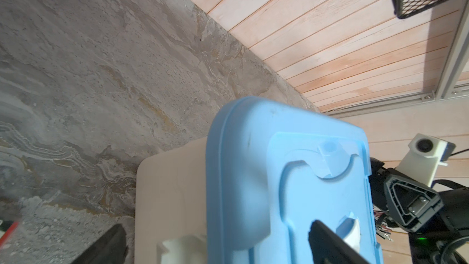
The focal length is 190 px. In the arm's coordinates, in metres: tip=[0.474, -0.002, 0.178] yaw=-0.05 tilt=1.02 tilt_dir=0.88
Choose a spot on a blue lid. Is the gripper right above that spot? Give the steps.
Blue lid: pixel (287, 159)
Going straight down, the gripper lands at: (215, 233)
Offset right in the picture ≈ 0.050 m
Offset up in the picture ≈ 0.038 m
Picture right, in the arm's axes = (cos(yaw), sin(yaw)) = (cos(-0.05), sin(-0.05)) = (0.999, -0.050)
Picture up, in the arm's axes = (-sin(yaw), cos(yaw)) = (0.050, 0.999)
Move = offset right * picture right + offset up * picture up = 0.050 * (0.999, -0.050) + 0.038 * (0.050, 0.999) = (0.052, 0.035) m
Target = tip + move = (0.474, -0.002) + (0.052, 0.035) = (0.526, 0.033) m
Distance to move = sqrt(0.052^2 + 0.035^2) = 0.063 m
Lined up (within 0.02 m)? 0.063 >= 0.02, so no
